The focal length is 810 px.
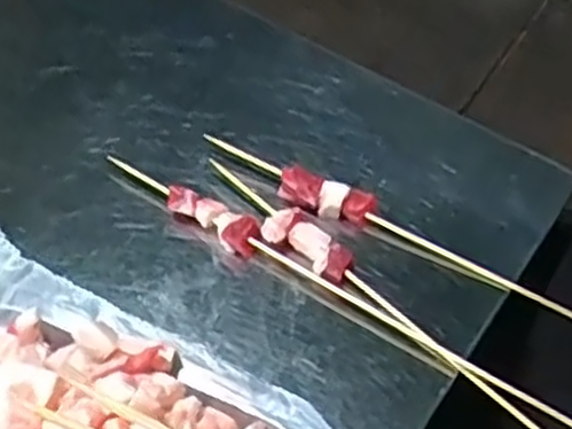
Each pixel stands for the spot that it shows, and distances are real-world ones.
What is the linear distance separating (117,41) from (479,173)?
0.25 m

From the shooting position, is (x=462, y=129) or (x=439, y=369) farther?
(x=462, y=129)

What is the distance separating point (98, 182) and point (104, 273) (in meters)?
0.06

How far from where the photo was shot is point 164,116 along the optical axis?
19.25 inches

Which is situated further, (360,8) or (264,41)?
(360,8)

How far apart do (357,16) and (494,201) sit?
3.097 ft

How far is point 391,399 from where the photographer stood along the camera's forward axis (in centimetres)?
38.3

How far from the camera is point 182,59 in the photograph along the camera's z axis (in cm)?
52.2

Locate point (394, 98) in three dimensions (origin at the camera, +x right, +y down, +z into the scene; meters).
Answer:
(0.067, -0.071, 0.502)

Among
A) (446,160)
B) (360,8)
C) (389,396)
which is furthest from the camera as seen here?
(360,8)

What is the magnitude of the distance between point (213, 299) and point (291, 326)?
0.04m

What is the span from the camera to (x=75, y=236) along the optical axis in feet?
1.43

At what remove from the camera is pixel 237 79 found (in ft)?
1.68

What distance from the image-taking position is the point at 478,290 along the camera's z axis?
0.43 m

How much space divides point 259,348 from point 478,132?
193mm

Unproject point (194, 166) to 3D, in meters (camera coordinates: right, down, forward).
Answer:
(-0.053, -0.027, 0.468)

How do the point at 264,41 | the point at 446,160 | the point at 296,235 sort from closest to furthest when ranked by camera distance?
the point at 296,235, the point at 446,160, the point at 264,41

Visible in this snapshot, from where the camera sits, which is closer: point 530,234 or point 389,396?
point 389,396

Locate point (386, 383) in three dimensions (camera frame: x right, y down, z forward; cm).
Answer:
(4.9, 8.2, 38.8)

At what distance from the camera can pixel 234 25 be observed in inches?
21.19

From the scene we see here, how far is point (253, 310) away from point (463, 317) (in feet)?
0.35

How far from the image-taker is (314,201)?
1.455 ft

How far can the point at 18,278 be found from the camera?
0.39 m
